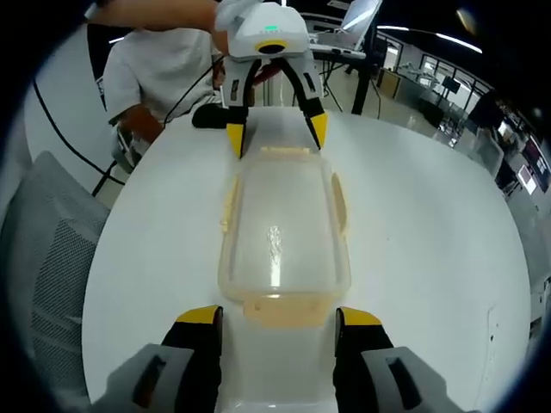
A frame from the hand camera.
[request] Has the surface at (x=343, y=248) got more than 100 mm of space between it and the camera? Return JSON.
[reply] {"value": true}
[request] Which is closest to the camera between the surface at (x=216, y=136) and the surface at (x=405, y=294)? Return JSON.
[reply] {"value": "surface at (x=405, y=294)"}
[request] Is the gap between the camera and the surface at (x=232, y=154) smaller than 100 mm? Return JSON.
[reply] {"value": false}
